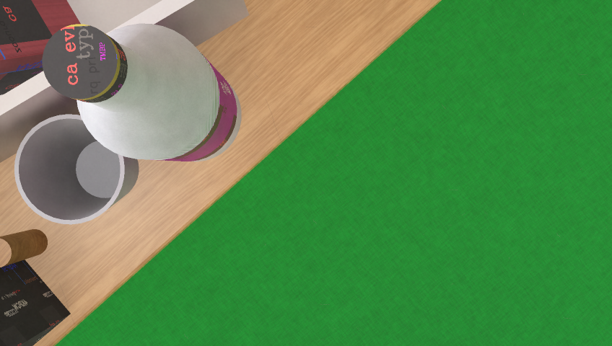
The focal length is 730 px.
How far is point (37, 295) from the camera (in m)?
0.563
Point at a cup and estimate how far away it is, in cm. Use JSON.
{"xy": [70, 171], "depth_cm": 57.7}
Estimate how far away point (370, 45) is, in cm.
59.0
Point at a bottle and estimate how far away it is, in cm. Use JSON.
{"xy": [144, 91], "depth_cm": 34.3}
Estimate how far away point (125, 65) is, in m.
0.303
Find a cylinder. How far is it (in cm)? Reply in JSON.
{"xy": [22, 246], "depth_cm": 53.9}
